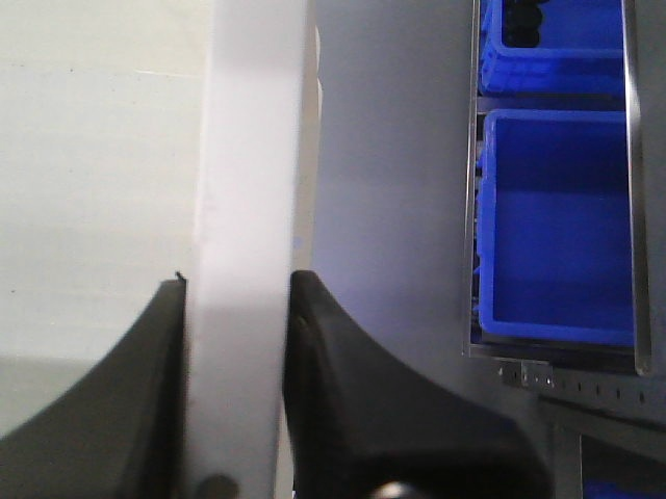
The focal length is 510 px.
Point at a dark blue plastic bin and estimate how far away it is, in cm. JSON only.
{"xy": [554, 236], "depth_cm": 90.0}
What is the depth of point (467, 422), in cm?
6.0
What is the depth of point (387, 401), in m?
0.067
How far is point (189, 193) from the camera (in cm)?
30.9
